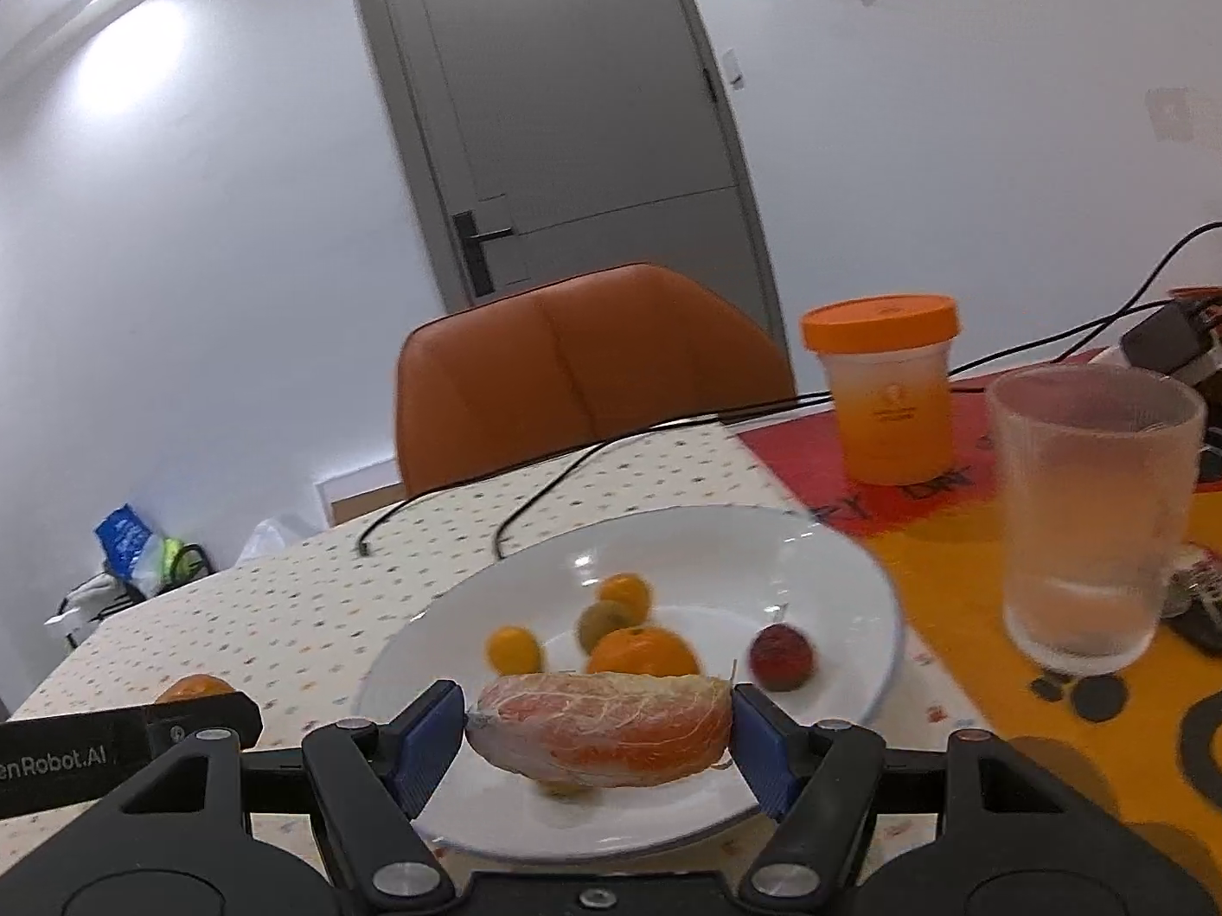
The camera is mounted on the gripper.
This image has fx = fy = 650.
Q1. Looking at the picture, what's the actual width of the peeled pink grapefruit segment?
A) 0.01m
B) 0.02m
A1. B) 0.02m

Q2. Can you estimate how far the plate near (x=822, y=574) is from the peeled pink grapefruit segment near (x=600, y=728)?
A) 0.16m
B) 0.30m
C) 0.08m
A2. A) 0.16m

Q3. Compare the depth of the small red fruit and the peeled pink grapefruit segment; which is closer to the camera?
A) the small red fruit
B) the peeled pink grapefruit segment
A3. B) the peeled pink grapefruit segment

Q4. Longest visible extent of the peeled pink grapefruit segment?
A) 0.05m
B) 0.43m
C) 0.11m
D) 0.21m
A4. A) 0.05m

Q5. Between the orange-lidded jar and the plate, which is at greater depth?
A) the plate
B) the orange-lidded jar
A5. B) the orange-lidded jar

